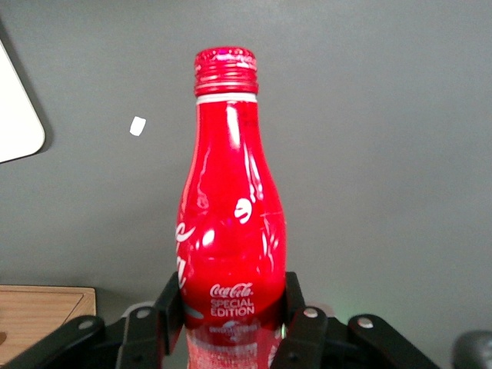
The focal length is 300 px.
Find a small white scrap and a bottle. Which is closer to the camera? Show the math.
Small white scrap: pixel (139, 122), depth ≈ 47.2 cm
Bottle: pixel (231, 249), depth ≈ 11.8 cm
Comparison: 11.8 < 47.2
Closer: bottle
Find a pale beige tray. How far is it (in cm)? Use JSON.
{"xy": [33, 310], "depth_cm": 47.7}
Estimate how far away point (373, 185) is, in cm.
54.7
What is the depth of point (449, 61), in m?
0.494
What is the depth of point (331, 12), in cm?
45.5
